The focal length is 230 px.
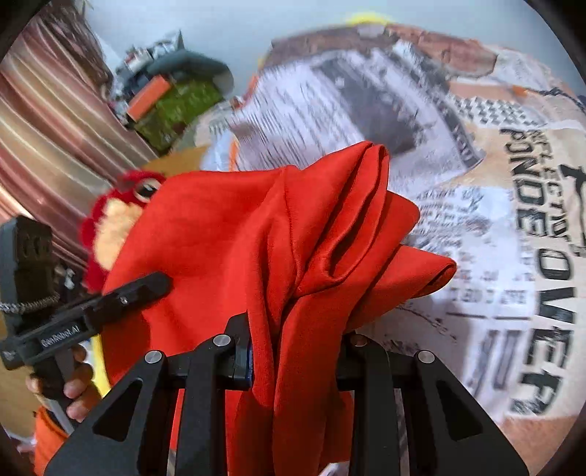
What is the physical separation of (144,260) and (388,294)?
0.172 metres

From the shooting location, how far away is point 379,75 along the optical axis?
0.206 m

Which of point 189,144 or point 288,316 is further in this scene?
point 189,144

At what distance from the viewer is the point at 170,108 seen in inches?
38.37

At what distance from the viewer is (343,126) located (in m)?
0.217

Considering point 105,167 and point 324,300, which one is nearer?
point 324,300

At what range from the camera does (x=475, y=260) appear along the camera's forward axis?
0.373ft

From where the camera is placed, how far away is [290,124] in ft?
0.746

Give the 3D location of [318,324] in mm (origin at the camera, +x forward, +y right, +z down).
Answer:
(76, 12, 29)

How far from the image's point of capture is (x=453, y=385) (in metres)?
0.048

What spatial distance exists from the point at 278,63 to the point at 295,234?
0.960ft

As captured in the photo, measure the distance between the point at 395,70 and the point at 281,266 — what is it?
0.966ft

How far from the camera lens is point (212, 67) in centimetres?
99.0

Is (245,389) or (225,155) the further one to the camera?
(225,155)

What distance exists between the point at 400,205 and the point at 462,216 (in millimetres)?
111

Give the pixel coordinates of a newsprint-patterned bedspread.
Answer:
(494, 227)

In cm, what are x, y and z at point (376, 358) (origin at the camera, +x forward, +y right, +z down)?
(6.7, 3.2, 4.1)

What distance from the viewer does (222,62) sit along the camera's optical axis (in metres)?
1.018
